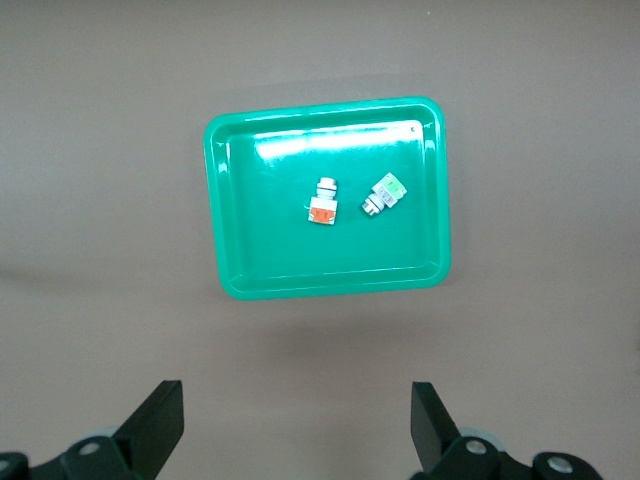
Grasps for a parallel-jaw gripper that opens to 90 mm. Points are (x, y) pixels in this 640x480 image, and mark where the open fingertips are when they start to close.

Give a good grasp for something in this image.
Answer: [[367, 181], [394, 211]]

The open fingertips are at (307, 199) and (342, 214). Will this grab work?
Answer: Yes

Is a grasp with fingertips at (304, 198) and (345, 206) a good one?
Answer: Yes

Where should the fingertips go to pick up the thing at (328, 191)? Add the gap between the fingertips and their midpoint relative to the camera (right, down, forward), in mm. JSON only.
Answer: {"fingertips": [[306, 197], [344, 203]], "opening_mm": 56, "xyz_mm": [3, -63, 561]}

